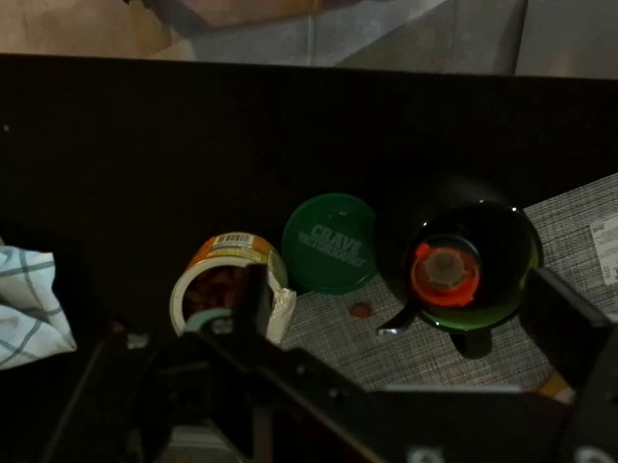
**Question:** In three-dimensional space, how far apart are the spot at pixel 116,212 and the spot at pixel 548,377? Reply in plain English.
**Answer:** The real-world distance between the spot at pixel 116,212 and the spot at pixel 548,377 is approximately 426 mm.

**Question:** As seen in the photo, which lies farther from the camera: the red lid at pixel 445,276 or the spot at pixel 111,217? Reply in plain English.
**Answer:** Measured from the camera, the farther of the red lid at pixel 445,276 and the spot at pixel 111,217 is the spot at pixel 111,217.

**Question:** Estimate how far from the lens the spot at pixel 116,212 is. Reply in plain English.
**Answer:** The spot at pixel 116,212 lies at roughly 395 mm from the camera.

**Question:** Tell me how far into the scene the spot at pixel 181,103 sits, measured from the camera. Reply in plain English.
**Answer:** The depth at the spot at pixel 181,103 is 369 mm.

**Question:** How far away does the spot at pixel 597,80 sit from the point where this was shot? Reply in plain English.
**Answer:** Relative to the camera, the spot at pixel 597,80 sits at a depth of 371 mm.

**Question:** At what distance from the camera does the spot at pixel 548,377 appear? Reply in plain English.
**Answer:** The estimated depth of the spot at pixel 548,377 from the camera is 457 mm.

